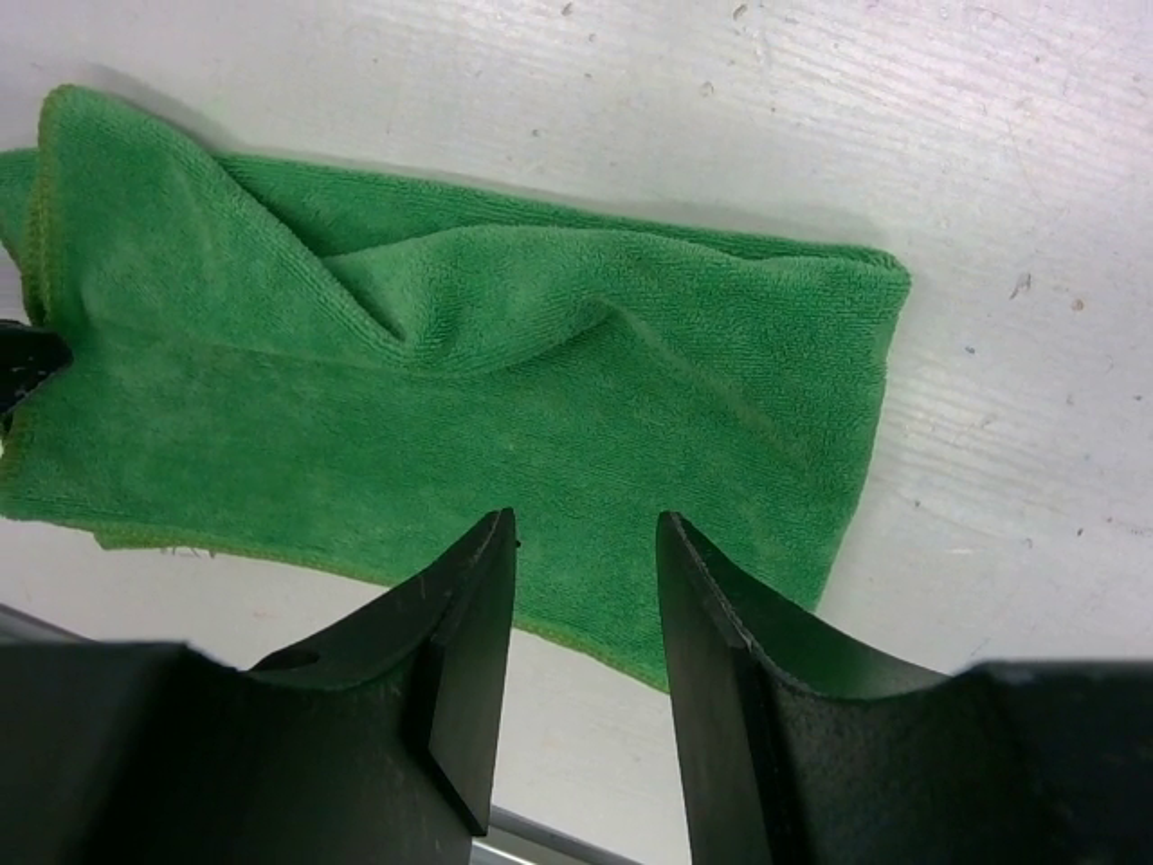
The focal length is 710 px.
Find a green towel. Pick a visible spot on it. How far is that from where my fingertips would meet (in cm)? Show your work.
Where the fingertips would meet: pixel (584, 529), depth ≈ 14.9 cm
Green towel: pixel (334, 364), depth ≈ 22.2 cm
Forward = object depth - fingertip depth = 22.2 - 14.9 = 7.3 cm
Right of the fingertips ≈ -7.9 cm
Down from the fingertips ≈ -4.3 cm
Total distance = √(forward² + right² + down²) = √(7.3² + (-7.9)² + (-4.3)²) = 11.6 cm
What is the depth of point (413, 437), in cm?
22.8
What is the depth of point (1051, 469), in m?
0.20
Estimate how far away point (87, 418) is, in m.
0.24
